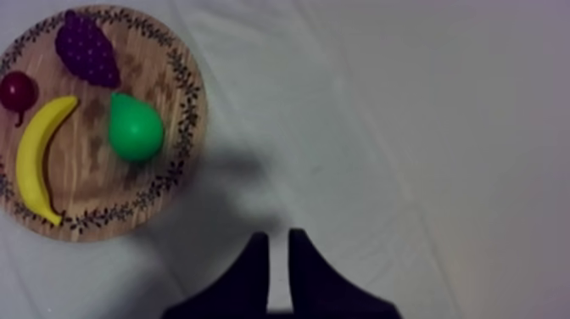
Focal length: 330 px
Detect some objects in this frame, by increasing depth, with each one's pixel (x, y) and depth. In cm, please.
1. red toy cherry: [18, 92]; 27.0 cm
2. yellow toy banana: [34, 141]; 27.2 cm
3. purple toy grapes: [82, 47]; 30.2 cm
4. green toy pear: [136, 131]; 30.3 cm
5. round wooden plate: [100, 196]; 31.9 cm

